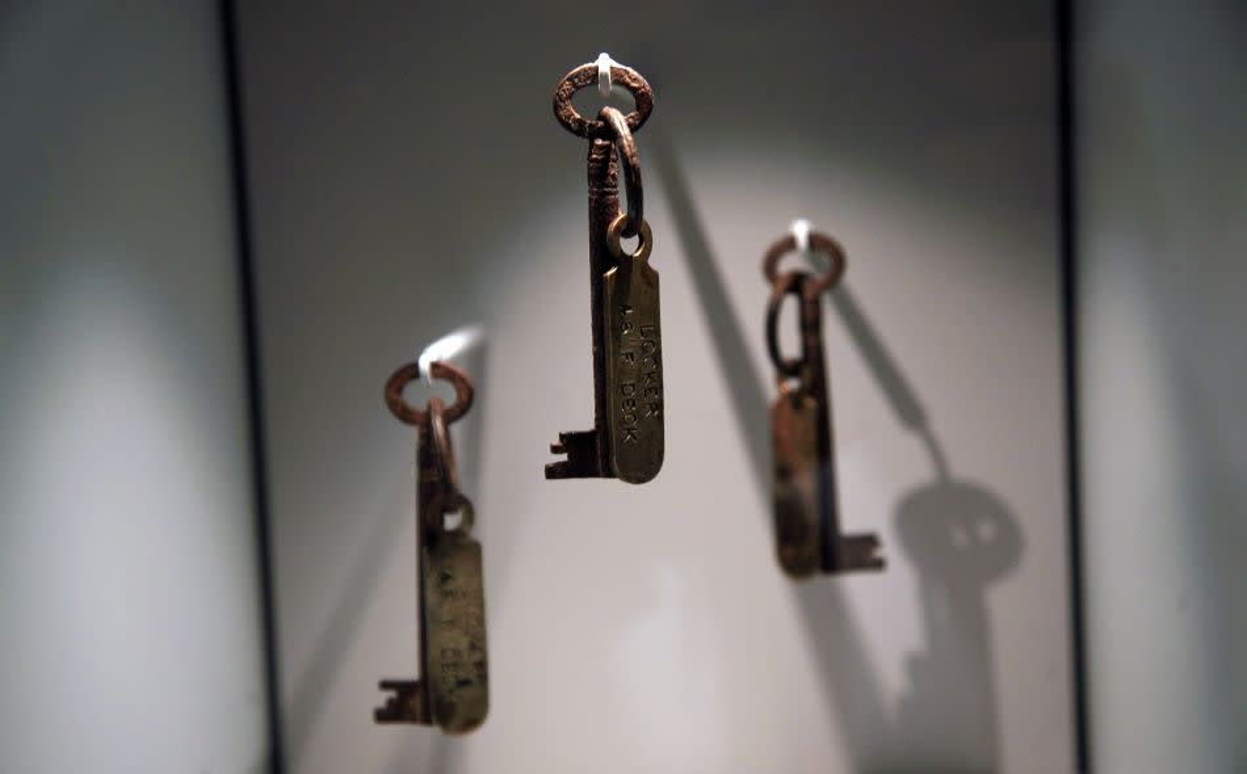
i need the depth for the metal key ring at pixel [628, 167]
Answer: Approx. 26.0 centimeters
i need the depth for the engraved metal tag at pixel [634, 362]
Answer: Approx. 26.7 centimeters
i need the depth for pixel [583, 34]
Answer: Approx. 34.4 centimeters
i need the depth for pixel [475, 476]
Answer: Approx. 36.0 centimeters
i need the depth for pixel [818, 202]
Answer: Approx. 37.1 centimeters
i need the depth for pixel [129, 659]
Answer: Approx. 31.9 centimeters
